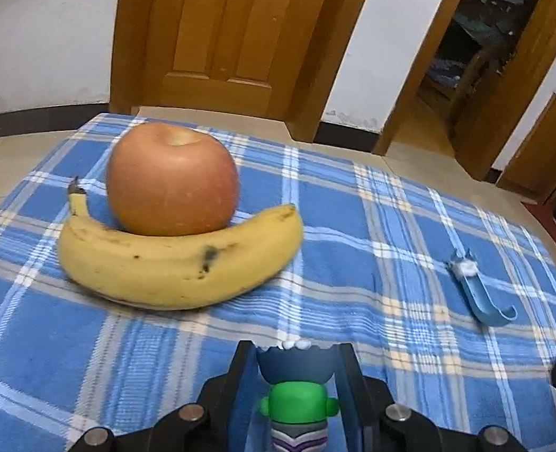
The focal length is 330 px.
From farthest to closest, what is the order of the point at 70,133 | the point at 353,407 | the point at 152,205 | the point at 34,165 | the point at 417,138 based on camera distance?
the point at 417,138, the point at 70,133, the point at 34,165, the point at 152,205, the point at 353,407

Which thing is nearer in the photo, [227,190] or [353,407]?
[353,407]

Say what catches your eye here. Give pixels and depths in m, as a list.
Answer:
- apple (174, 177): 0.147 m
- torn light-blue wrapper (481, 294): 0.204 m
- toy keychain (299, 405): 0.098 m
- blue plaid tablecloth (410, 246): 0.234 m
- banana (177, 262): 0.136 m

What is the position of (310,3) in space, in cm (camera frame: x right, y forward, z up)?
(13.1, 128.3, 106.5)

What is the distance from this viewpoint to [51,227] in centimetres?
17.2

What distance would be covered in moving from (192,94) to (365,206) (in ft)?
5.000

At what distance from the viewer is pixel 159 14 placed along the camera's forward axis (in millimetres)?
1216

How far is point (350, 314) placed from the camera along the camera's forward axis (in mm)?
173

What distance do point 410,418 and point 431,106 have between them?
3.739m

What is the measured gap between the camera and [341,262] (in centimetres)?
20.4

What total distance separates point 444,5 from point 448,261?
1.545m

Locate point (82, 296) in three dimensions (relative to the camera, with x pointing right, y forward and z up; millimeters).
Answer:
(-102, 145, -33)

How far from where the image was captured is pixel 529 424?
13.5 cm

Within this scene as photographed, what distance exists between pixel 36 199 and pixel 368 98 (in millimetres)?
1554

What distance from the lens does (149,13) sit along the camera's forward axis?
1.186 m

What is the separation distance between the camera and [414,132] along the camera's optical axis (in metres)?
2.267

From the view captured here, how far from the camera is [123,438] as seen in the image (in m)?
0.066

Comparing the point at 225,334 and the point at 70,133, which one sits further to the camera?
the point at 70,133
